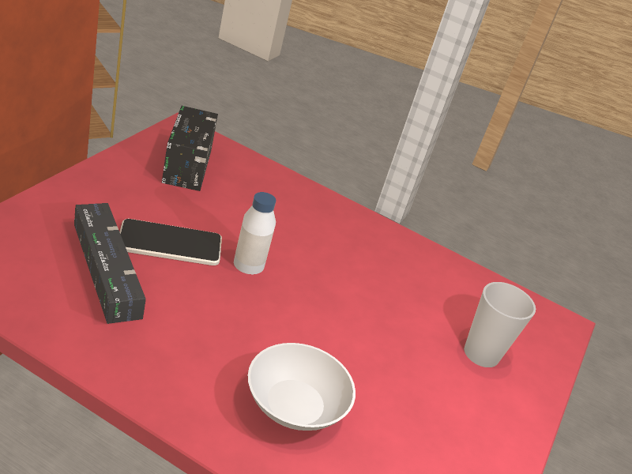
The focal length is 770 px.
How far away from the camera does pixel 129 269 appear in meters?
0.979

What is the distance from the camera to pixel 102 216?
105.1 cm

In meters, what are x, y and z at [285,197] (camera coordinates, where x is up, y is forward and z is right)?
(0.065, 1.262, -0.050)

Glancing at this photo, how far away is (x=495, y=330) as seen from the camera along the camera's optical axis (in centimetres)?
100.2

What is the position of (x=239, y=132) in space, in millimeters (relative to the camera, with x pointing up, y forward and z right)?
(354, 2619, -258)

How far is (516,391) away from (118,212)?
0.610 metres

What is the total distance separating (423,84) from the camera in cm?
216.3

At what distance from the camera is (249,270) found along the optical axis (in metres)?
1.081

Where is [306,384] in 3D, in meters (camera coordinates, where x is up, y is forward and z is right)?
(-0.179, 0.940, -0.011)

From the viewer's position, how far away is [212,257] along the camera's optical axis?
1.081 metres

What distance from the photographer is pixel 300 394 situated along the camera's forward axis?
92.4 cm

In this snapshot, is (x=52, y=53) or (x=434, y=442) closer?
(x=434, y=442)

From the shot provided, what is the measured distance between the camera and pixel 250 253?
106.4 cm

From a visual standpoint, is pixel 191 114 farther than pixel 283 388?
Yes

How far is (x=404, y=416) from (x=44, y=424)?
880 mm

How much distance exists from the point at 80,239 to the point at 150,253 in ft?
0.307

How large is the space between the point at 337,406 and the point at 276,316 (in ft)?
0.565

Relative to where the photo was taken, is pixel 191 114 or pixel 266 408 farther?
pixel 191 114

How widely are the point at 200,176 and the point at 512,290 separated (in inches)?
19.65

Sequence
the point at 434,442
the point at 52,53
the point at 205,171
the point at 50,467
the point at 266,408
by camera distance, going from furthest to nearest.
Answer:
the point at 50,467
the point at 52,53
the point at 205,171
the point at 434,442
the point at 266,408

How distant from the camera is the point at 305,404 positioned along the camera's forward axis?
0.913 m

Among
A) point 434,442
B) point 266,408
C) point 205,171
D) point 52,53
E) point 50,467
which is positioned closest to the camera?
point 266,408

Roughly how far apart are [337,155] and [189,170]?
1.497m
